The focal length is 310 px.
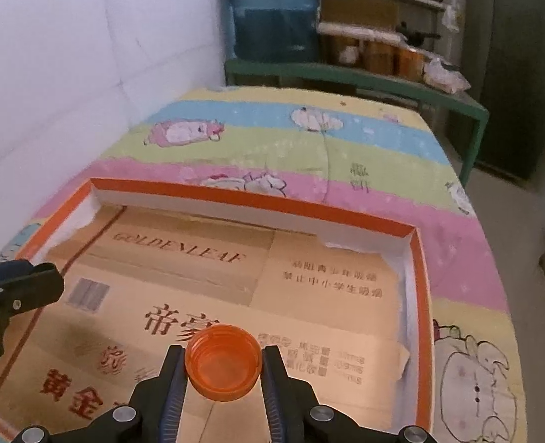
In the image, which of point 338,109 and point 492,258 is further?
point 338,109

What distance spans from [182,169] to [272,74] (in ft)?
2.111

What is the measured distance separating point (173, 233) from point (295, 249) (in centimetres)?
10.0

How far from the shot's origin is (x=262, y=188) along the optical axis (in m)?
0.303

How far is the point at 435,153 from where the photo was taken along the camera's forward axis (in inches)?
16.77

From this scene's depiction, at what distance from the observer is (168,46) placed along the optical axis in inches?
21.06

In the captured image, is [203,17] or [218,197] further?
[203,17]

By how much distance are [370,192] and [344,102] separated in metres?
0.328

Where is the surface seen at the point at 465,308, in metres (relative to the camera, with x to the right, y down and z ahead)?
(0.157, 0.060, 0.206)

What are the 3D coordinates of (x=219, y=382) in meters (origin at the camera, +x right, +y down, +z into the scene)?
(-0.019, 0.061, 0.105)

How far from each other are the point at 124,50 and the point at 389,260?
48.3 cm

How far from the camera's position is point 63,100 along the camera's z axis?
0.311 metres

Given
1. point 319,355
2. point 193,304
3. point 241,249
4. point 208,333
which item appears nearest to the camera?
point 208,333

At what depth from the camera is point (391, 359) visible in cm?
16.8

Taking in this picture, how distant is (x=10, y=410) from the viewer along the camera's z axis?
0.115m

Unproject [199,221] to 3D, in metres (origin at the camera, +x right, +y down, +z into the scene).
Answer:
(-0.062, 0.000, 0.260)

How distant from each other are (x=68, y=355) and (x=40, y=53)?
13.53 inches

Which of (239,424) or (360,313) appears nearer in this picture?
(239,424)

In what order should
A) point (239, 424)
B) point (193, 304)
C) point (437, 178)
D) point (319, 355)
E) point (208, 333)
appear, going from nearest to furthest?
1. point (208, 333)
2. point (239, 424)
3. point (319, 355)
4. point (193, 304)
5. point (437, 178)

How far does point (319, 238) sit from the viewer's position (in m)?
0.249

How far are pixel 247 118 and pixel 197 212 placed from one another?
10.13 inches

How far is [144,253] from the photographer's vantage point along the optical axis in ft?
0.748

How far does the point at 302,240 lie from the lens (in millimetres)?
247
